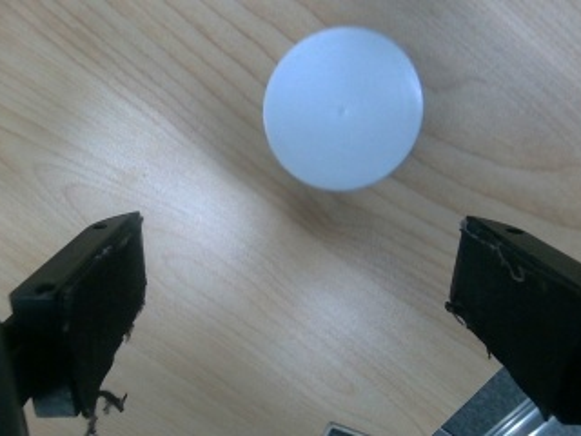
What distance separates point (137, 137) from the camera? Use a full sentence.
In camera coordinates, point (137, 137) has a depth of 15.0 centimeters.
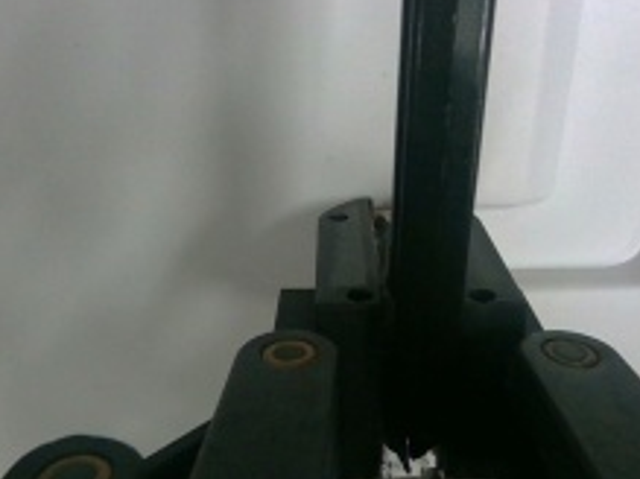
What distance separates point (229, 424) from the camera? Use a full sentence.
In camera coordinates, point (229, 424) has a depth of 6.3 centimeters.
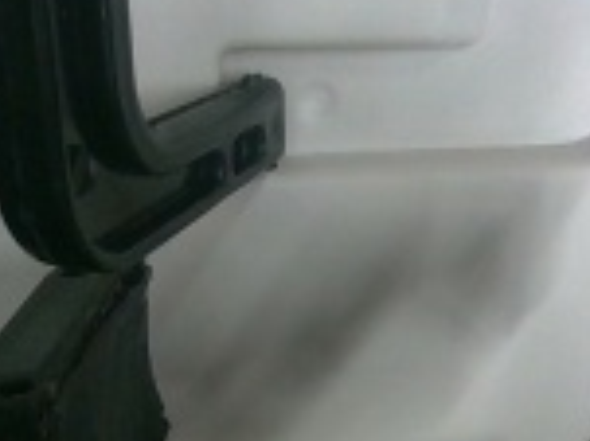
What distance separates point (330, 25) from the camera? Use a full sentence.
In camera coordinates, point (330, 25) has a depth of 10.9 centimeters.
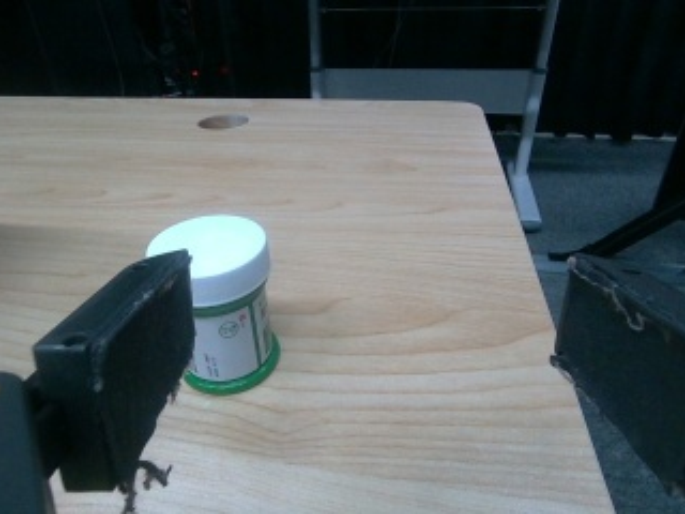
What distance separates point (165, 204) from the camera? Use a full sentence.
In camera coordinates, point (165, 204) has a depth of 29.6 centimeters.
